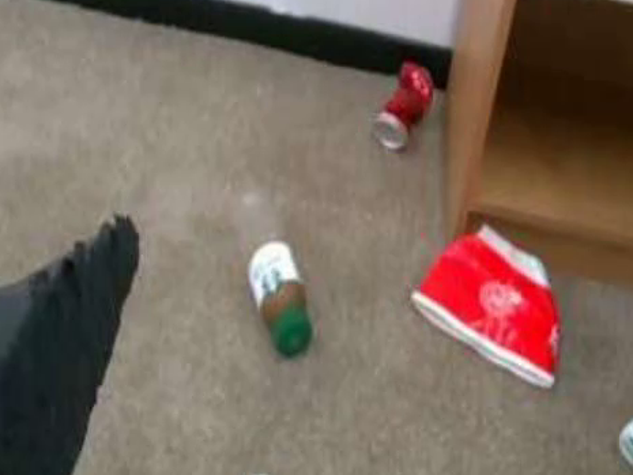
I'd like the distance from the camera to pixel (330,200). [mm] 851 mm
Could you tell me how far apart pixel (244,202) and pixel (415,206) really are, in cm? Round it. 22 cm
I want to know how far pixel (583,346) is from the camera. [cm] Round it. 74 cm
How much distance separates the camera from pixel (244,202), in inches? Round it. 33 in
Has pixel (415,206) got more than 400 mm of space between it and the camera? Yes
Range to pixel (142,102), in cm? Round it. 94 cm
